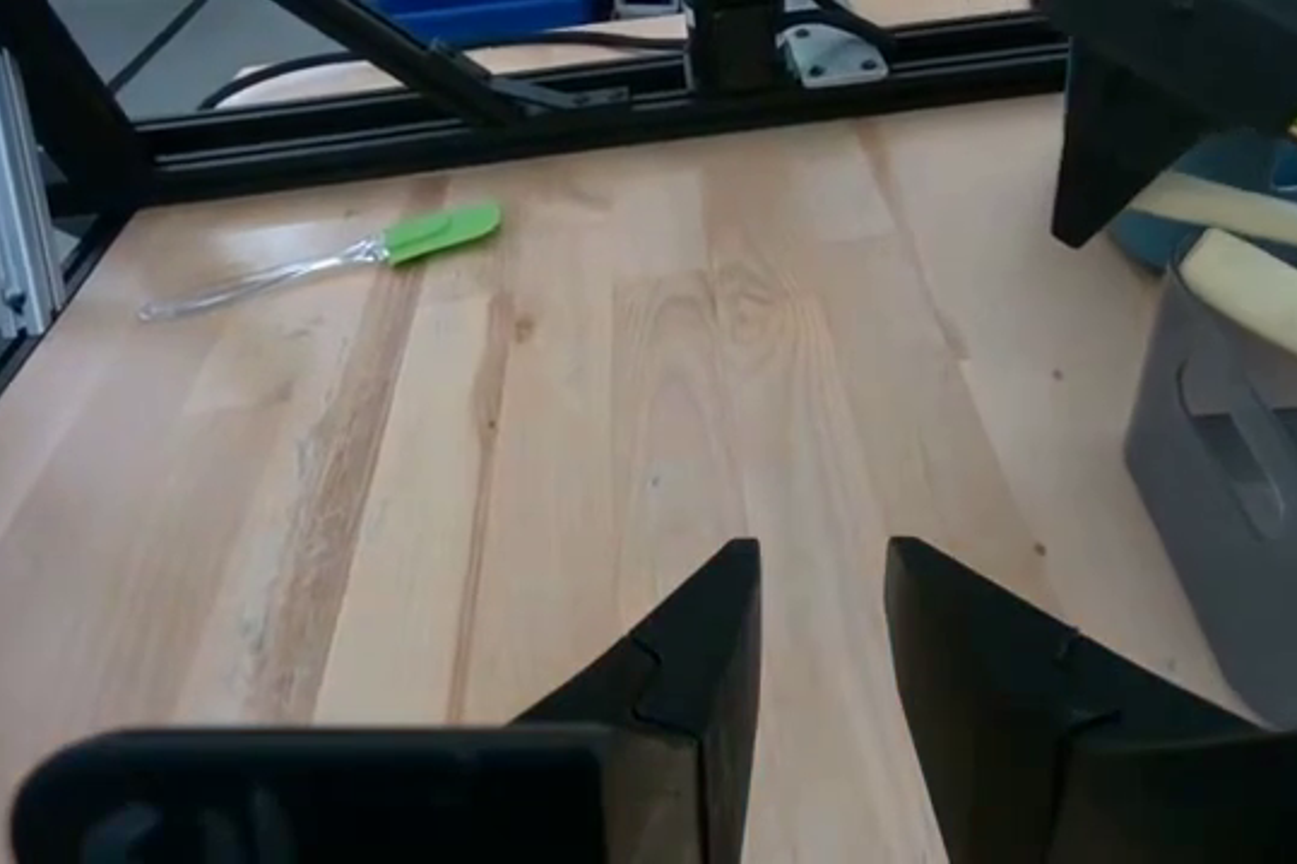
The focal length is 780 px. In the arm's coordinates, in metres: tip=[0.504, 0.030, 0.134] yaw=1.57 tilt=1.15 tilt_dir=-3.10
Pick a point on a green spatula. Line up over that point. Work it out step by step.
Green spatula: pixel (429, 234)
Where the gripper would land: (838, 861)
Offset right in the picture ≈ -0.182 m
Offset up in the picture ≈ 0.288 m
Picture right, in the arm's axes = (cos(yaw), sin(yaw)) = (cos(1.57), sin(1.57)) = (0.001, 1.000)
Picture up, in the arm's axes = (-sin(yaw), cos(yaw)) = (-1.000, 0.001)
Move = offset right × picture right + offset up × picture up = -0.182 × (0.001, 1.000) + 0.288 × (-1.000, 0.001) = (-0.288, -0.182) m
Goal = tip + move = (0.504, 0.030) + (-0.288, -0.182) = (0.216, -0.152) m
Length of the move = √((-0.288)² + (-0.182)²) = 0.341 m
Already lined up (within 0.02 m)? 0.341 ≥ 0.02, so no
